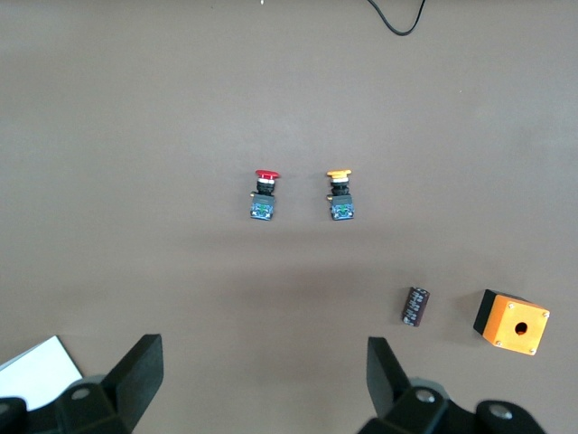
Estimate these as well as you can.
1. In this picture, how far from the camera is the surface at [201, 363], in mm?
Estimated at 625 mm.
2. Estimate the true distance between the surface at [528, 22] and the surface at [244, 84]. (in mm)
Best guess: 471 mm.
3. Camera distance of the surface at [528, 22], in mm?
Somewhere near 560 mm.
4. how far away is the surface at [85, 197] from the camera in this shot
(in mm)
The depth is 587 mm.
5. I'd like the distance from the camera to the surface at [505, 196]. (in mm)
The camera is 594 mm from the surface at [505, 196].
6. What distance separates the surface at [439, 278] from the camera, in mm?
Its depth is about 611 mm.
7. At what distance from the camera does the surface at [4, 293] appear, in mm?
That's 606 mm.
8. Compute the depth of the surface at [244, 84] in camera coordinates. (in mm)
567 mm or so.
